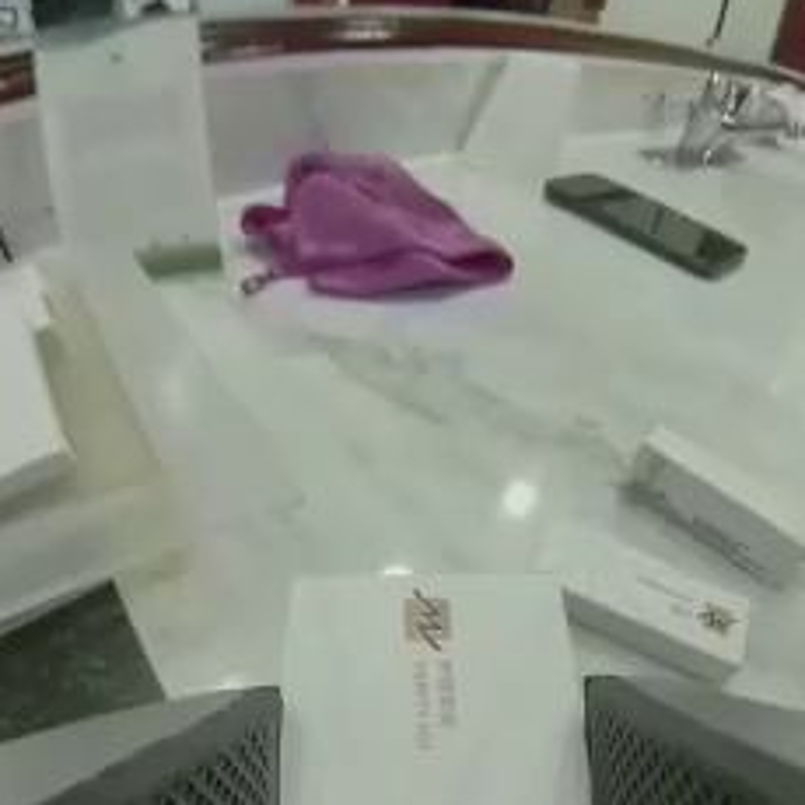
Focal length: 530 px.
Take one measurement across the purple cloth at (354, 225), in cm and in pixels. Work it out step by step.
True size ≈ 14.4 cm
Endpoints: (243, 225), (467, 225)
Size in the image = 467 − 243 = 224 px
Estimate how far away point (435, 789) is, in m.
0.10
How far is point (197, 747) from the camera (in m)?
0.08
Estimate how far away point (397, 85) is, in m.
0.40
